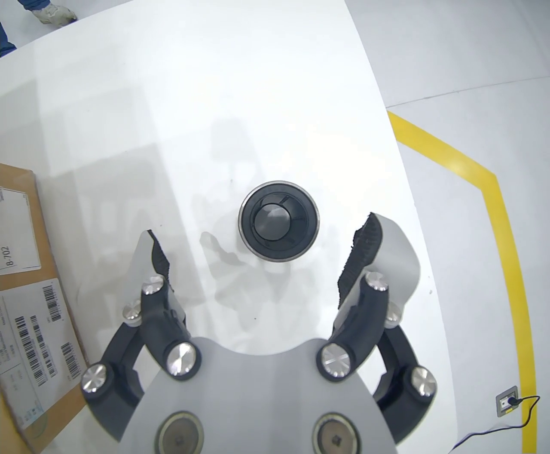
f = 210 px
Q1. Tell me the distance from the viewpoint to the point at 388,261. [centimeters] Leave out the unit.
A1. 8.0

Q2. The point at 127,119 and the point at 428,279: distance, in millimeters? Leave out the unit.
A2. 338

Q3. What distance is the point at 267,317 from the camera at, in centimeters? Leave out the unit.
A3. 19.3

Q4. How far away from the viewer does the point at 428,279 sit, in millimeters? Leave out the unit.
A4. 194

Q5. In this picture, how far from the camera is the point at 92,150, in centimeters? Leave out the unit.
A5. 19.4

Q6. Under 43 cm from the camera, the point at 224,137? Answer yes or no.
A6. yes

